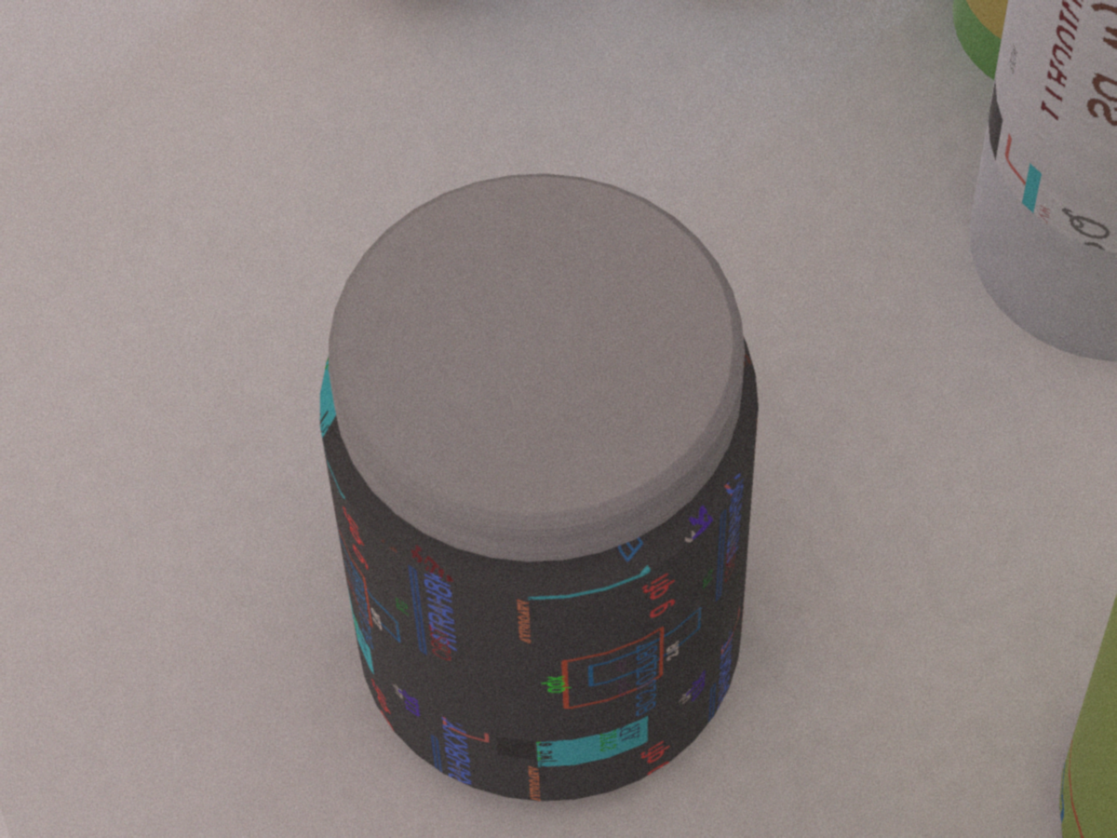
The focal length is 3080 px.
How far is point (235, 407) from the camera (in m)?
0.635
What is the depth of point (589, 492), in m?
0.496
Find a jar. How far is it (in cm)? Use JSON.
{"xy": [542, 482], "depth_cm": 49.7}
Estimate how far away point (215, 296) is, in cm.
64.8
